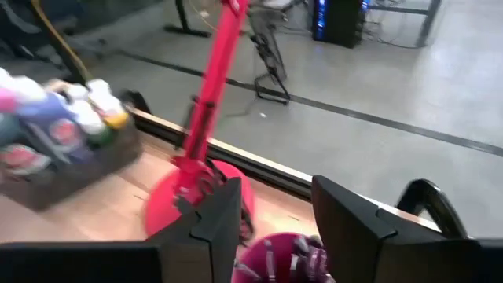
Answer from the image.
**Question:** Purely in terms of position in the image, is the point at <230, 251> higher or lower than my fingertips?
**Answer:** lower

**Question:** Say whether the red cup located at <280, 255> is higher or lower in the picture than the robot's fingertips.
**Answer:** lower

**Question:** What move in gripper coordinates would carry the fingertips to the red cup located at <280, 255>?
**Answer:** right 0.7 centimetres, then down 9.1 centimetres, then forward 5.2 centimetres

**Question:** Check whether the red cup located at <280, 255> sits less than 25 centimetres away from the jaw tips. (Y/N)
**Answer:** Y

